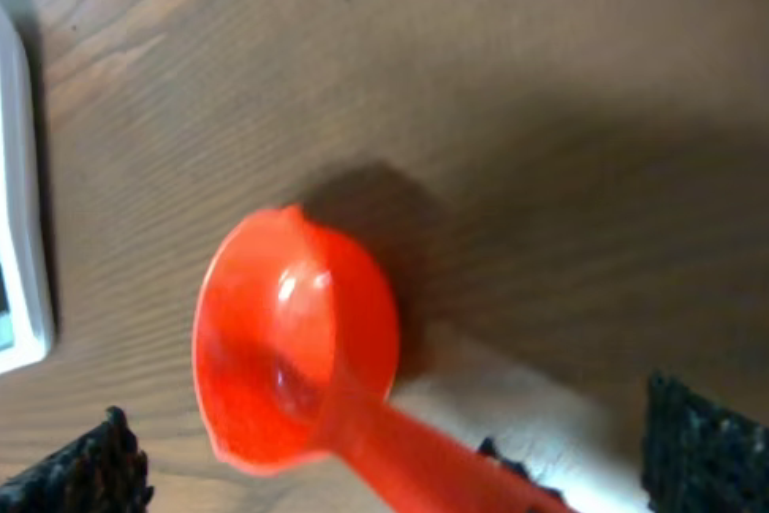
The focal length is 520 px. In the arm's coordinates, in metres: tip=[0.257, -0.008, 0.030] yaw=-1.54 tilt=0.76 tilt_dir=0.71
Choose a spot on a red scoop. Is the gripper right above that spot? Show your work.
Red scoop: at (295, 353)
Spot straight below the gripper: (466, 418)
Error right in the picture ≈ -0.051 m
Error up in the picture ≈ 0.017 m
Picture right, in the arm's axes = (cos(yaw), sin(yaw)) = (cos(-1.54), sin(-1.54)) = (0.031, -1.000)
Picture up, in the arm's axes = (-sin(yaw), cos(yaw)) = (1.000, 0.031)
Move = error right · picture right + error up · picture up = -0.051 · (0.031, -1.000) + 0.017 · (1.000, 0.031) = (0.015, 0.052) m
Target = tip + move = (0.257, -0.008) + (0.015, 0.052) = (0.272, 0.044) m
Distance to move = √(0.015² + 0.052²) = 0.054 m
Lined up (within 0.02 m)? 0.054 ≥ 0.02, so no
